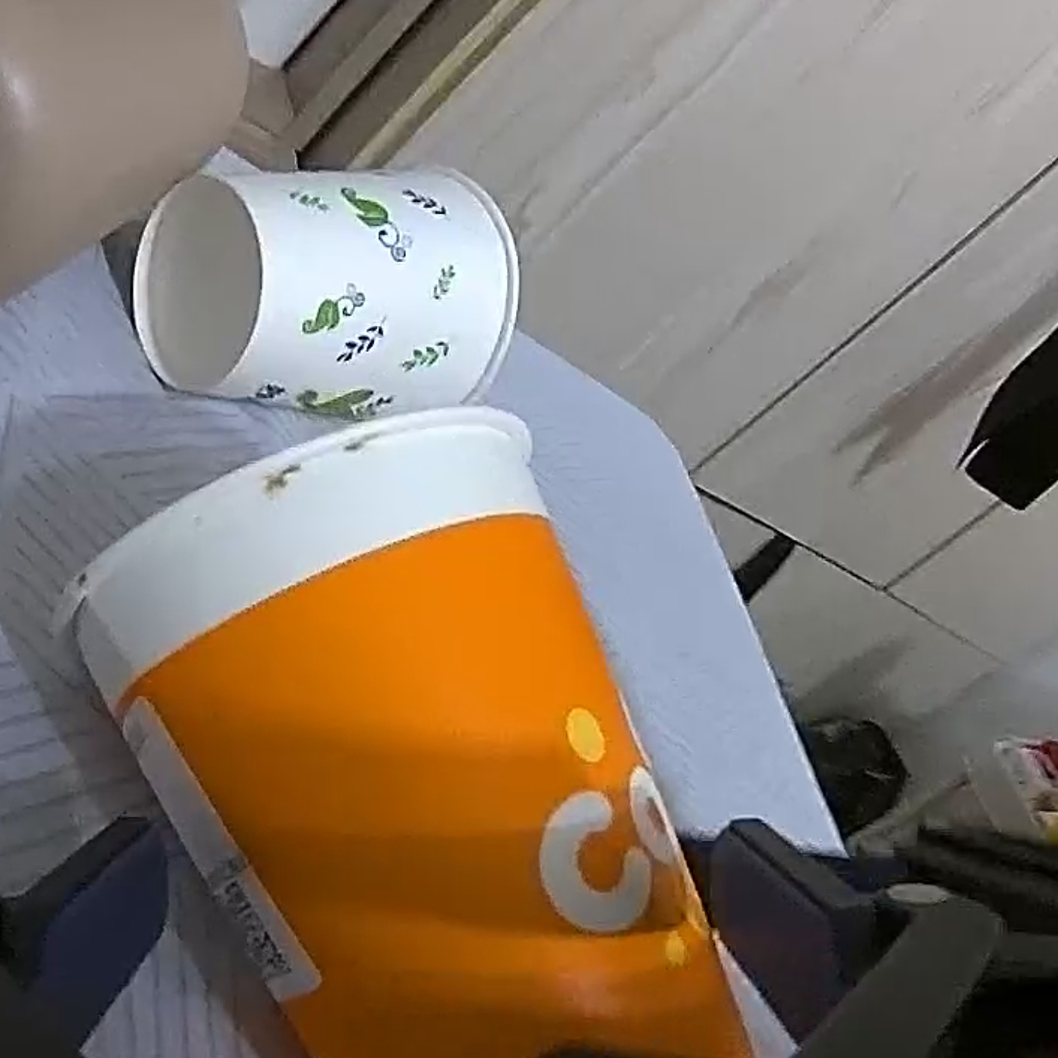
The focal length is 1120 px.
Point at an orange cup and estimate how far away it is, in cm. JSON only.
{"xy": [415, 789], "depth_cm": 14.9}
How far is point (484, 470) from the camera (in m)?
0.163
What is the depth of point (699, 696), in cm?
37.0
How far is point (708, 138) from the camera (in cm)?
64.4
